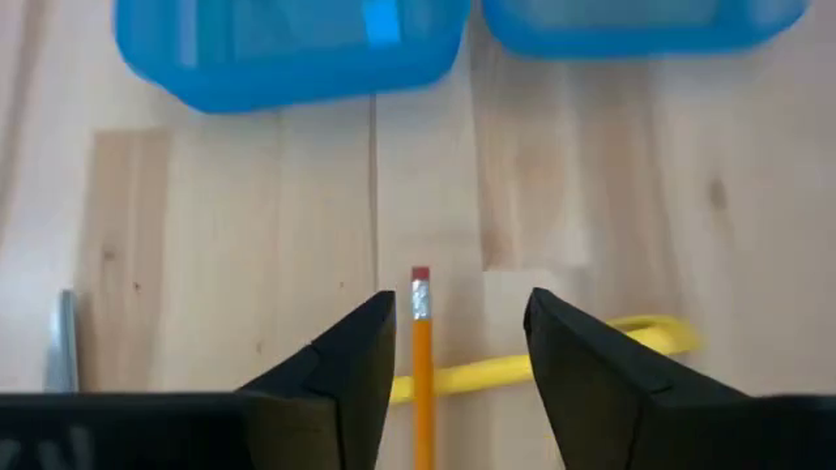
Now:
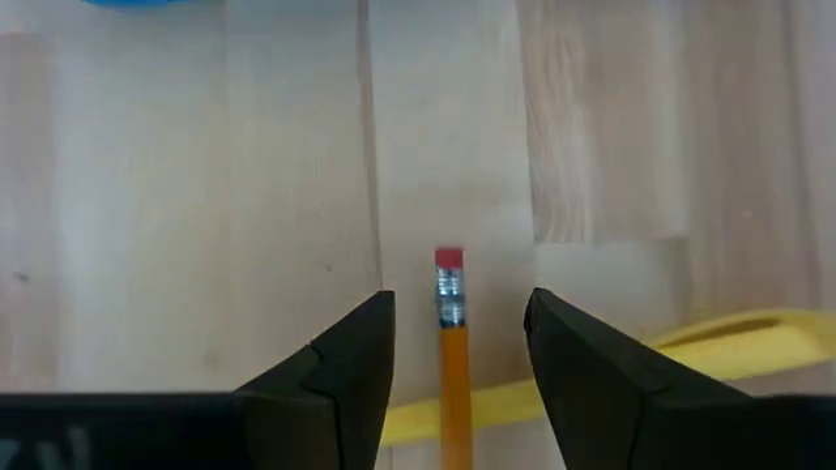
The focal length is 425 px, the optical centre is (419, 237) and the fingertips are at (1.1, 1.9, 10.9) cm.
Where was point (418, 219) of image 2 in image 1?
[403, 250]
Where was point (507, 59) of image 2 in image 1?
[466, 147]
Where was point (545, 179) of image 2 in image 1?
[490, 226]
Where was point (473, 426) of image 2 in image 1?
[435, 397]
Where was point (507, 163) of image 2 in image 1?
[465, 215]
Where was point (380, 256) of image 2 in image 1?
[377, 278]
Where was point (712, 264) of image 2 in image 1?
[604, 285]
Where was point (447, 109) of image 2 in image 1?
[426, 179]
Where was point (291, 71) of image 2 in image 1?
[324, 155]
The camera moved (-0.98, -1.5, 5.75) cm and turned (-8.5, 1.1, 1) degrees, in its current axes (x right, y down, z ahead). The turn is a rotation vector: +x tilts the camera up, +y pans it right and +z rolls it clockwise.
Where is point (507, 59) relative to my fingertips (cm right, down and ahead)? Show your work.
In image 1: (466, 147)
Lens distortion: small
Without the rotation = (466, 147) rotated by (8.5, -1.1, -1) degrees = (457, 78)
Shift in x = 457 - 507 = -50 px
Pixels from centre = 457 - 419 = 38 px
Depth = (focal length · move right - pixels from centre · move ahead) / shift = (425 · (-0.98) - 38 · 5.75) / (-50) = (-416.5 - 218.5) / (-50) = -635 / (-50) = 12.7 cm
Right of the camera = (x - centre x) · depth / focal length = (507 - 419) · 12.7 / 425 = 2.6 cm
Down from the camera = (y - centre y) · depth / focal length = (59 - 237) · 12.7 / 425 = -5.3 cm
Offset = (right, down, depth) - fingertips = (2.6, -5.3, 12.7) - (1.1, 1.9, 10.9) = (1.5, -7.2, 1.8) cm
Between the fingers? no
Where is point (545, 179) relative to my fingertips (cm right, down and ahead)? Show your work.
In image 1: (490, 226)
Lens distortion: small
Without the rotation = (490, 226) rotated by (8.5, -1.1, -1) degrees = (482, 161)
Shift in x = 482 - 545 = -63 px
Pixels from centre = 482 - 419 = 63 px
Depth = (focal length · move right - pixels from centre · move ahead) / shift = (425 · (-0.98) - 63 · 5.75) / (-63) = (-416.5 - 362.25) / (-63) = -778.75 / (-63) = 12.4 cm
Right of the camera = (x - centre x) · depth / focal length = (545 - 419) · 12.4 / 425 = 3.7 cm
Down from the camera = (y - centre y) · depth / focal length = (179 - 237) · 12.4 / 425 = -1.7 cm
Offset = (right, down, depth) - fingertips = (3.7, -1.7, 12.4) - (1.1, 1.9, 10.9) = (2.6, -3.6, 1.5) cm
Between the fingers? no
